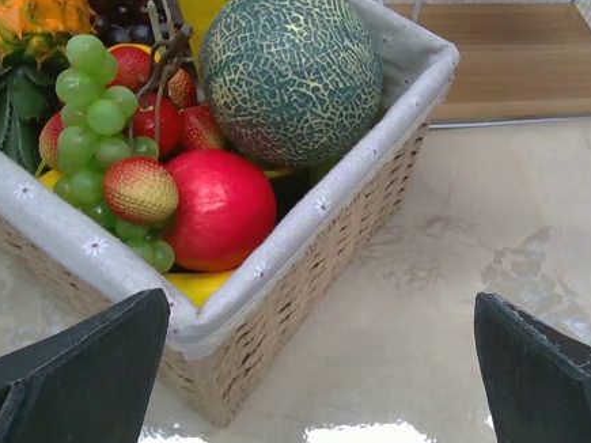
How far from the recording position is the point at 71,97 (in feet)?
0.902

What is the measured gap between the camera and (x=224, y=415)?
1.169 ft

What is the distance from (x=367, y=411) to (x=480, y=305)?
27.1 cm

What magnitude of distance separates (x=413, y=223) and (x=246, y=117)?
21.9 cm

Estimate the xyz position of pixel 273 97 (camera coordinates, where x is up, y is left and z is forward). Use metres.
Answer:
(0.070, 0.012, 0.300)

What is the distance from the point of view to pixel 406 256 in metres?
0.455

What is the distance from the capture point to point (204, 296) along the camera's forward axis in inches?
12.90

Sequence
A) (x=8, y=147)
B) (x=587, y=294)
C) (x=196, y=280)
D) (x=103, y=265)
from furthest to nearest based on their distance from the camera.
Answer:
1. (x=587, y=294)
2. (x=8, y=147)
3. (x=196, y=280)
4. (x=103, y=265)

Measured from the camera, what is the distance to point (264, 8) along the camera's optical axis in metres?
0.301

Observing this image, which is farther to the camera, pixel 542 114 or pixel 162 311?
pixel 542 114

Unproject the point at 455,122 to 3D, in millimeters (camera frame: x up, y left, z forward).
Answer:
(102, -166, 533)

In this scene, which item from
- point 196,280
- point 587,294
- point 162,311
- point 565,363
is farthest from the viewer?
point 587,294

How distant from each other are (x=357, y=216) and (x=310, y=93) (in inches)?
4.18

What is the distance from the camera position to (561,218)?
1.577ft

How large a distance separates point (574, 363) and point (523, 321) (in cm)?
2.4

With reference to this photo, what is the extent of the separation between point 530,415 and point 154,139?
0.273 metres

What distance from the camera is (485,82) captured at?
1.839 ft

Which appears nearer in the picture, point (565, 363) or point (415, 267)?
point (565, 363)

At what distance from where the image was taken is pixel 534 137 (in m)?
0.534

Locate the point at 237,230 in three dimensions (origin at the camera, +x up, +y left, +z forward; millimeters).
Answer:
(-5, 34, 319)

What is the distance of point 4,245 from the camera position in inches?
16.62

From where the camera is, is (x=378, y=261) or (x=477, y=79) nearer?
(x=378, y=261)

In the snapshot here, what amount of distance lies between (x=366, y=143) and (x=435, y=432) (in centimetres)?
22.5
